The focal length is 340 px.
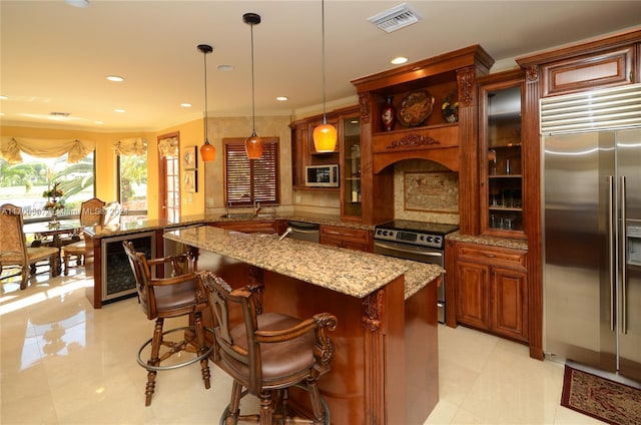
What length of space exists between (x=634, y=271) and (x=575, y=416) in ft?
3.57

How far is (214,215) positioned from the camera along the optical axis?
5848mm

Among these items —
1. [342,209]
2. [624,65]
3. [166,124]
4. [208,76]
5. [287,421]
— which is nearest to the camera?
[287,421]

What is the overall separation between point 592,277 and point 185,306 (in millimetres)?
2982

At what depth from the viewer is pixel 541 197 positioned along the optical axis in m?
2.72

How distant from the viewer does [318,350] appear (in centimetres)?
149

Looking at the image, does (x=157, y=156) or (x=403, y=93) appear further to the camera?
(x=157, y=156)

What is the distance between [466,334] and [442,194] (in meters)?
1.63

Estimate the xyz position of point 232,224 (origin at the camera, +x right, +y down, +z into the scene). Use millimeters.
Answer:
(-1323, 174, 5074)

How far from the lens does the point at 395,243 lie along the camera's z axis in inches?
146

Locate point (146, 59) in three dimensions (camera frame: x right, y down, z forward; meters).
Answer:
(-1.72, -1.51, 3.33)

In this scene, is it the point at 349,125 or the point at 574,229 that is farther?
the point at 349,125

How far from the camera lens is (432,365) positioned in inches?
85.0

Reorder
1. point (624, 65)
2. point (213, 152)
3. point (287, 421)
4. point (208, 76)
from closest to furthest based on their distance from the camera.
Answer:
point (287, 421), point (624, 65), point (213, 152), point (208, 76)

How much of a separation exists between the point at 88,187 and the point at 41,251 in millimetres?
2861

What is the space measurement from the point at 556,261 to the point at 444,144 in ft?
4.86

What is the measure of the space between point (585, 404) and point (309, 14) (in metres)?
3.31

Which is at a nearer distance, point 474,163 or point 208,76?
point 474,163

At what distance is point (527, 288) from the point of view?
2.90m

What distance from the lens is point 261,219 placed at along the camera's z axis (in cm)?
520

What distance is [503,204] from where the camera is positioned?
334cm

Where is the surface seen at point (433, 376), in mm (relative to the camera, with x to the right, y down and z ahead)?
(736, 1070, 2195)

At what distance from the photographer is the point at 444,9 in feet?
7.98
